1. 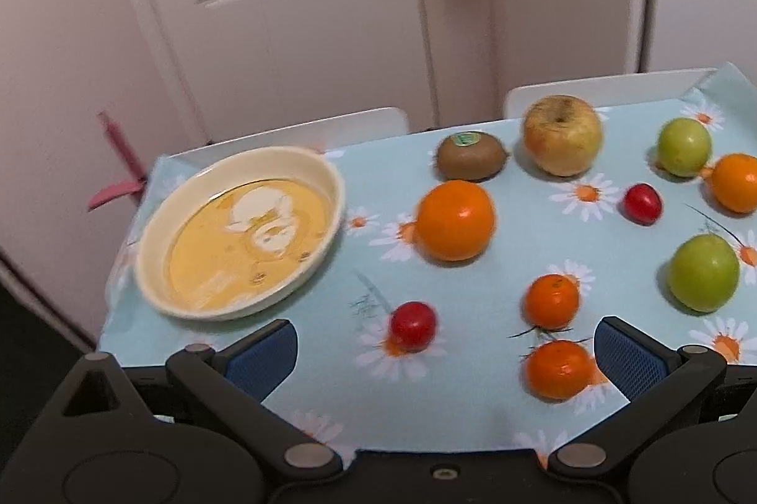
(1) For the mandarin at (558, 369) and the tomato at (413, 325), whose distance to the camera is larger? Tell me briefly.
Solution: I'd go with the tomato.
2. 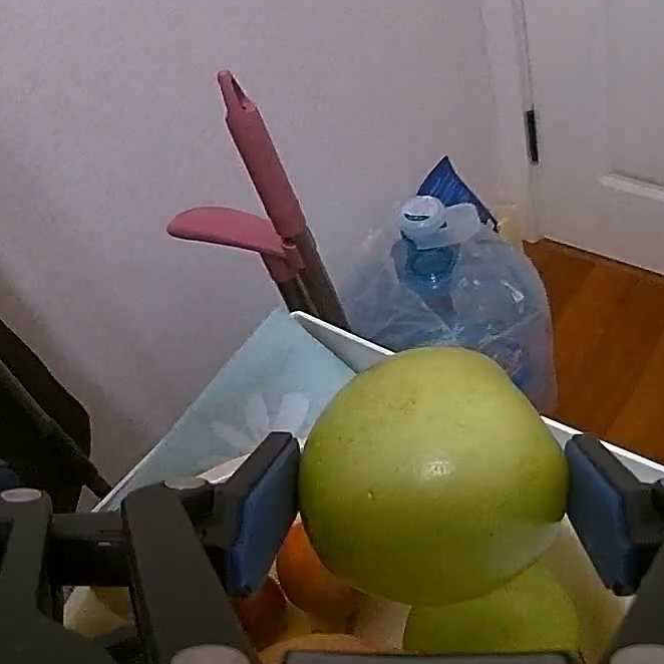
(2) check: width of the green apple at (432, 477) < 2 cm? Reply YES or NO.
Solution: NO
